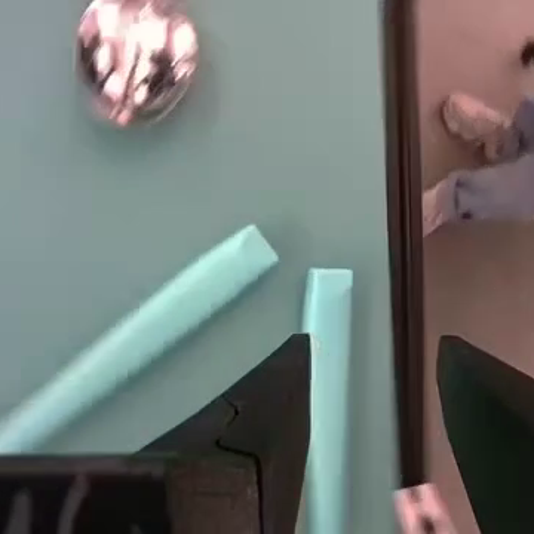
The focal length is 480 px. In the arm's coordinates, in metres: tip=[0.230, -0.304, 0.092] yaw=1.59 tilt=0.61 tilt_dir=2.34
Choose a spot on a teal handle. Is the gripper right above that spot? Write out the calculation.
Teal handle: pixel (212, 281)
Going straight down, the gripper lands at: (254, 330)
Error right in the image ~ -0.019 m
Error up in the image ~ 0.019 m
Image right, in the arm's axes = (cos(yaw), sin(yaw)) = (cos(1.59), sin(1.59)) = (-0.019, 1.000)
Image up, in the arm's axes = (-sin(yaw), cos(yaw)) = (-1.000, -0.019)
Move = error right * image right + error up * image up = -0.019 * (-0.019, 1.000) + 0.019 * (-1.000, -0.019) = (-0.019, -0.019) m
New position = tip + move = (0.230, -0.304) + (-0.019, -0.019) = (0.211, -0.323) m
Length of the move = sqrt((-0.019)**2 + (-0.019)**2) = 0.027 m
Lined up (within 0.02 m)? 0.027 >= 0.02, so no
